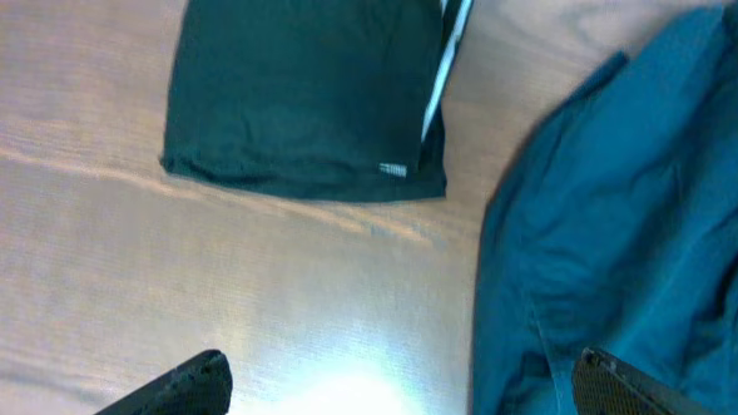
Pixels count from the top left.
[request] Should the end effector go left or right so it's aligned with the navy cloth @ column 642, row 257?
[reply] right
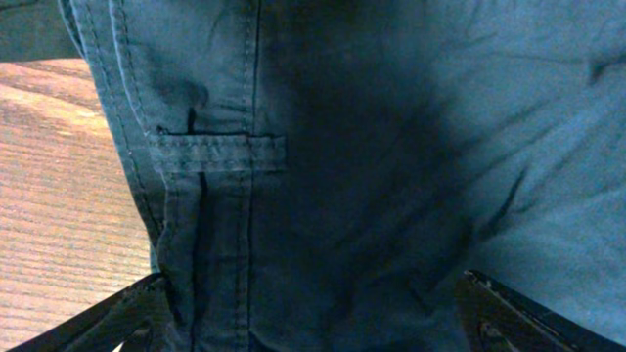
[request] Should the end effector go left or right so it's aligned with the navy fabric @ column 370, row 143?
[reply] right
